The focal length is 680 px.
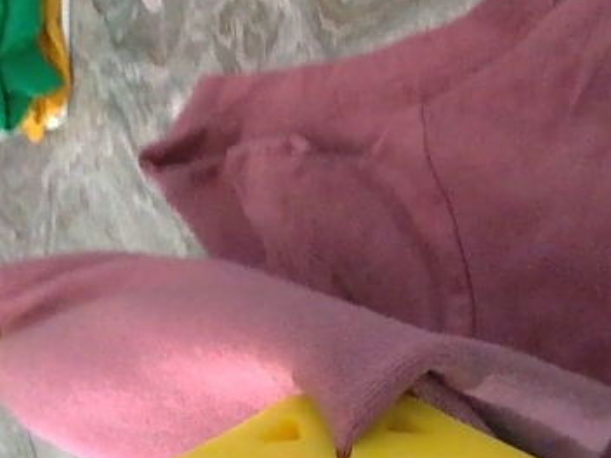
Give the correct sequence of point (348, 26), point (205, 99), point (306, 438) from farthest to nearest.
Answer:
point (205, 99), point (348, 26), point (306, 438)

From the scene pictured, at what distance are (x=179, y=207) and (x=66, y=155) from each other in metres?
0.203

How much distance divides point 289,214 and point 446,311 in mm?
82

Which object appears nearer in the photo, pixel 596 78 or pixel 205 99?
pixel 596 78

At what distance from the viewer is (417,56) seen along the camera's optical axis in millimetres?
228

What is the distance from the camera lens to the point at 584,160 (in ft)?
0.596

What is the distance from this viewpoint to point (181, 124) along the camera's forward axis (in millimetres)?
322

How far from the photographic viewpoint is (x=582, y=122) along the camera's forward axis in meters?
0.182

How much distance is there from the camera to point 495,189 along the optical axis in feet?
0.669

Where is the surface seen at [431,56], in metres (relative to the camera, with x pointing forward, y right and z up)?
(0.223, 0.042, 0.058)

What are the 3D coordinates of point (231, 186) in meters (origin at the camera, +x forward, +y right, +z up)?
(0.306, -0.033, 0.019)

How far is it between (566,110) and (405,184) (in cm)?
6.4

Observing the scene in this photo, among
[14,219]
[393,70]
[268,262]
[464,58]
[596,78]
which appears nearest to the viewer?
[596,78]

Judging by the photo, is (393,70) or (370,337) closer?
(370,337)

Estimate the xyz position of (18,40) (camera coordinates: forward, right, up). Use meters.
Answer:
(0.445, -0.189, 0.124)

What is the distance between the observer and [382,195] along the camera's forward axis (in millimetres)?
239

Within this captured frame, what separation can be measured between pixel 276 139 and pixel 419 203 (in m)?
0.081

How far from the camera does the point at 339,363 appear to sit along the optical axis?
9.2 cm

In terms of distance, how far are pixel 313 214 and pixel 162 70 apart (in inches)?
6.26

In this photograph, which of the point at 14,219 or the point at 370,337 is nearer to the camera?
the point at 370,337

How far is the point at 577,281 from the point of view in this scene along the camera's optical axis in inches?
7.27

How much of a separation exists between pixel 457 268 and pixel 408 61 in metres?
0.073

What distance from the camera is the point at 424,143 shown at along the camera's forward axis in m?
0.224
